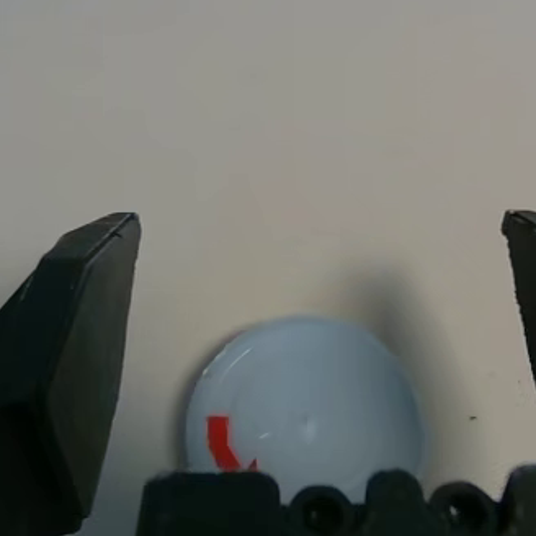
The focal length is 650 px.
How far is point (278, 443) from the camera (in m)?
0.155
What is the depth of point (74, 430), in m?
0.086
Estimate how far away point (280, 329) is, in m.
0.175
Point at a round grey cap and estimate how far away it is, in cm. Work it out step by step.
Location: (306, 409)
Edges: (187, 406), (419, 411)
Apparent size = √((419 − 187)² + (411 − 406)²) = 232 px
Real size ≈ 5.8 cm
Distance from the camera = focal length × real size ÷ apparent size = 650 × 5.8 ÷ 232 = 16.2 cm
